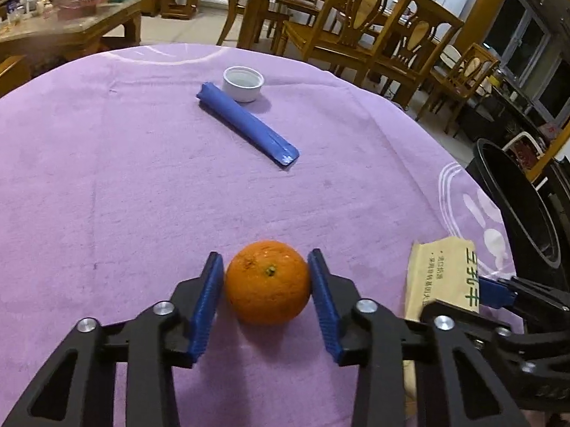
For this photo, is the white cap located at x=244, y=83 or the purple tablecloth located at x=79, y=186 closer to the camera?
The purple tablecloth

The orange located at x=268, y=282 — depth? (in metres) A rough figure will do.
Around 0.10 m

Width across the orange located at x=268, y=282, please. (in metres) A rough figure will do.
Around 0.03 m

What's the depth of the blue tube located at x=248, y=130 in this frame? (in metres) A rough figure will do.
Around 0.18 m

